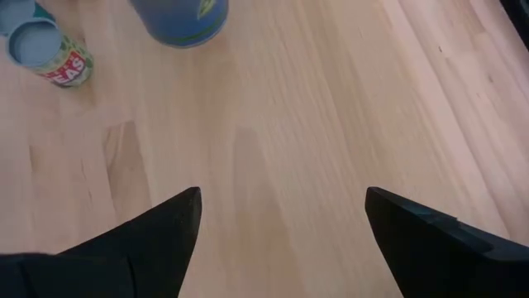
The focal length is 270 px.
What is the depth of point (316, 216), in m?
0.17
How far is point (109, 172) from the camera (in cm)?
32.9
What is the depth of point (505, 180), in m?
0.32
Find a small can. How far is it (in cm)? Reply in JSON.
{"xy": [43, 50], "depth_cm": 31.0}
